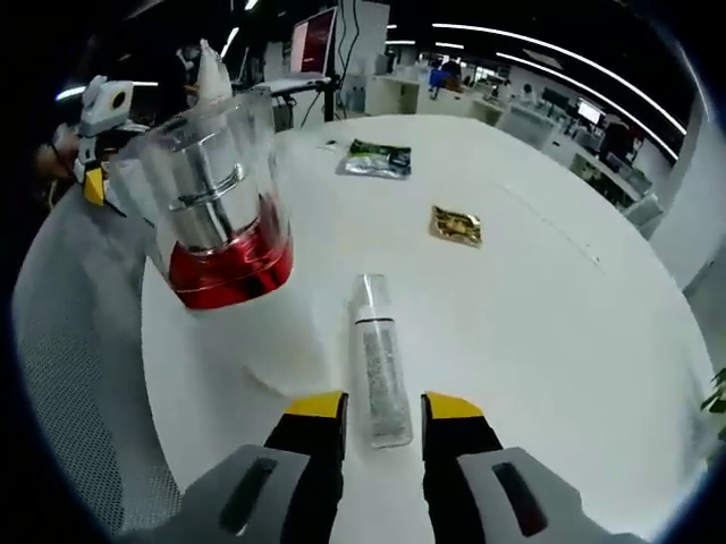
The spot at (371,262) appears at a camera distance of 23 centimetres.
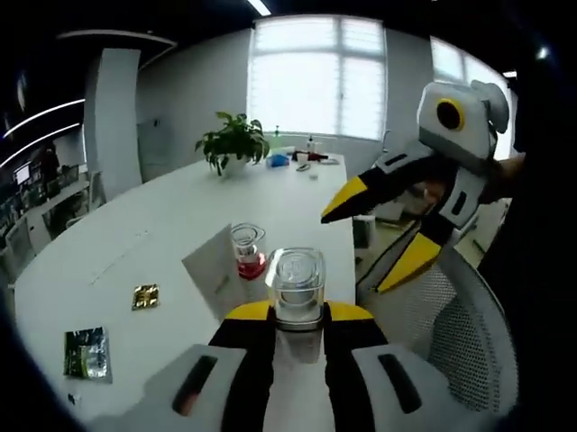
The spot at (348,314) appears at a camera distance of 9 centimetres.
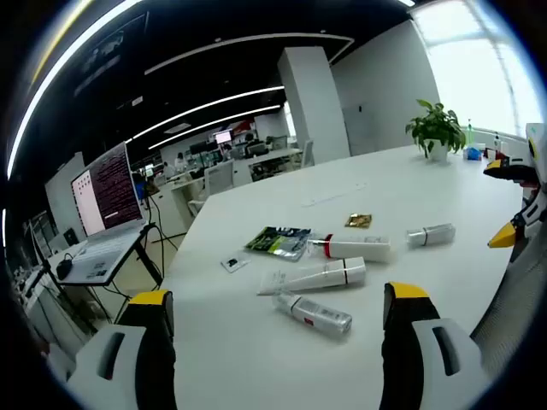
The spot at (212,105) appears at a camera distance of 454 centimetres.
